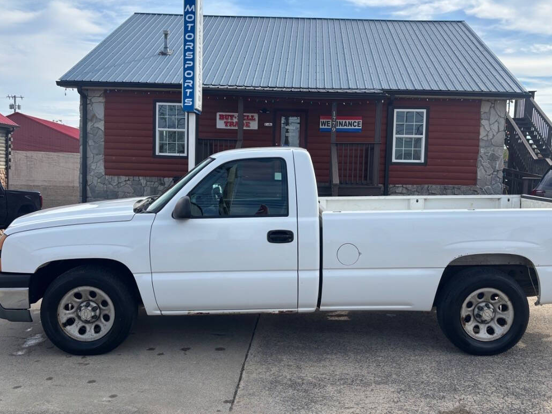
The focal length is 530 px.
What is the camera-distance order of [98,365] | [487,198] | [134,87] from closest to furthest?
[98,365], [487,198], [134,87]

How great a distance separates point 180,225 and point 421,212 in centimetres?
210

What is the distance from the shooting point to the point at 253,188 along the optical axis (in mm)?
4712

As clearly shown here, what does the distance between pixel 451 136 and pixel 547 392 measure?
1148 centimetres

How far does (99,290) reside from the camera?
4.63 meters

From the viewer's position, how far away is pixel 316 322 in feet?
18.7

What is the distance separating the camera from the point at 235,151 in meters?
4.85

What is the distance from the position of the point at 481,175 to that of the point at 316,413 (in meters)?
12.6

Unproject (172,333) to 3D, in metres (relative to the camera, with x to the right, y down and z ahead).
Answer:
(-1.05, 1.28, 5.39)

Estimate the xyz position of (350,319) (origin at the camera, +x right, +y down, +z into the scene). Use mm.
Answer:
(831, 1250, 5861)

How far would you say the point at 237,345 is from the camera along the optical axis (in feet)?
16.4

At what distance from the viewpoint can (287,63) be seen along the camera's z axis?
15.4 m

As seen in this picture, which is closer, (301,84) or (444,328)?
(444,328)

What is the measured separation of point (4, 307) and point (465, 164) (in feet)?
42.2

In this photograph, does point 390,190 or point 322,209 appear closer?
point 322,209

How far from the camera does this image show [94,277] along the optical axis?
461 cm

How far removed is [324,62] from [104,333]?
1244 centimetres

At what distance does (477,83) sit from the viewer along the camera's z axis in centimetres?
1425

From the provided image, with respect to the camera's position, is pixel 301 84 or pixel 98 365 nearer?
pixel 98 365

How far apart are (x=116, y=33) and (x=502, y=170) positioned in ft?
41.9

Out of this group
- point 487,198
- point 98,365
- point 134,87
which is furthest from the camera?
point 134,87

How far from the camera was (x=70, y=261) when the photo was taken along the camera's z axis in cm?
475

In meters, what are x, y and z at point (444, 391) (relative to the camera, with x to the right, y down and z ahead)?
(1.28, 1.40, 4.02)
